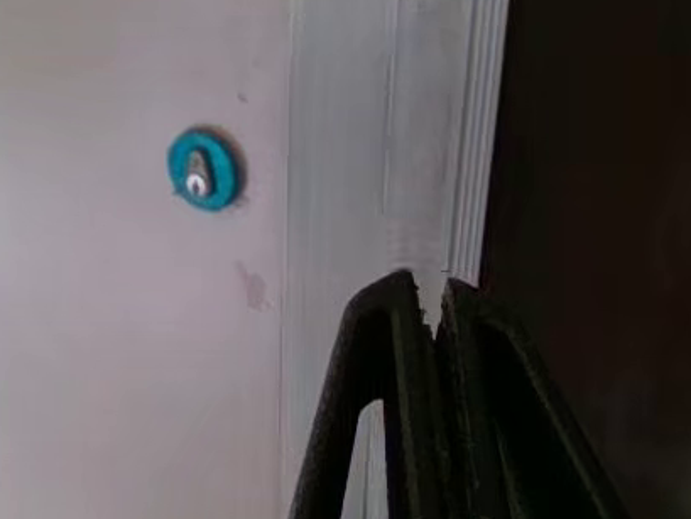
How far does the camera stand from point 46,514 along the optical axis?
0.862 metres

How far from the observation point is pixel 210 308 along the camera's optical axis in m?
0.693

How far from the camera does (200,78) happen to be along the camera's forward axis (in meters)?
0.629

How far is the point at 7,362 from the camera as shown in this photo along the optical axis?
80.7 centimetres

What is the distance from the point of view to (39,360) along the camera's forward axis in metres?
0.791

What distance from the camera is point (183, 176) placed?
0.652 m

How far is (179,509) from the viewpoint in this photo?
0.785 m

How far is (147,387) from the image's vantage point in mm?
749

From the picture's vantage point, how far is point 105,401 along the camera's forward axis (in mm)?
776

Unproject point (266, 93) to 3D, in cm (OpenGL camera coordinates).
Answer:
(-4.4, 9.0, -60.8)
